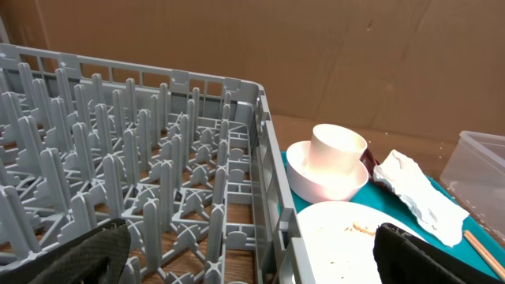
the plate at x=339, y=245 camera depth: 11.6 inches
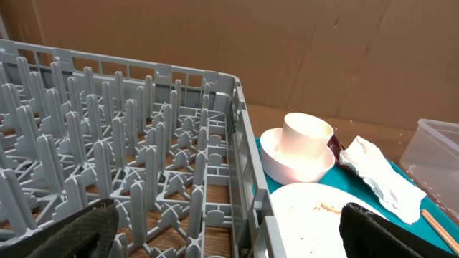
the white cup at x=306, y=124 camera depth: 14.6 inches
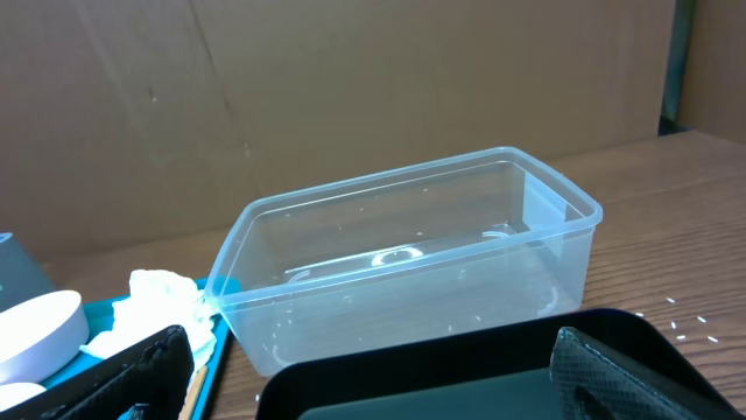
the small pale round bowl at x=55, y=334 camera depth: 14.5 inches
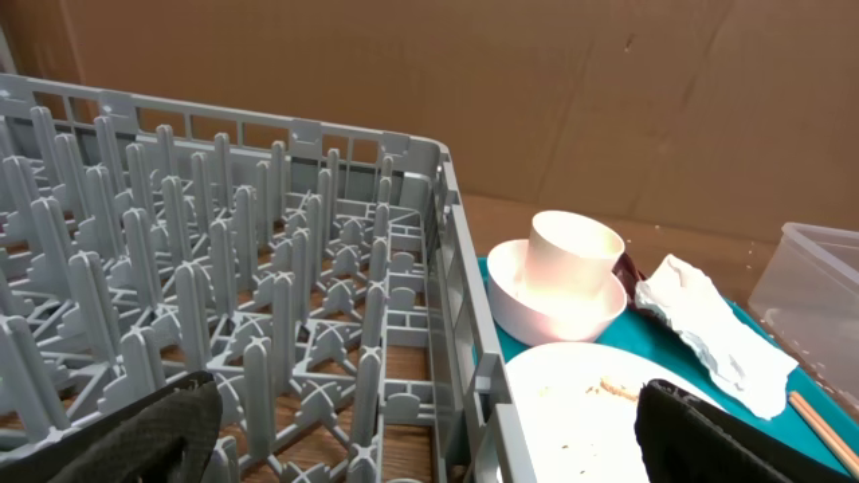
the plate at x=577, y=417 camera depth: 11.6 inches
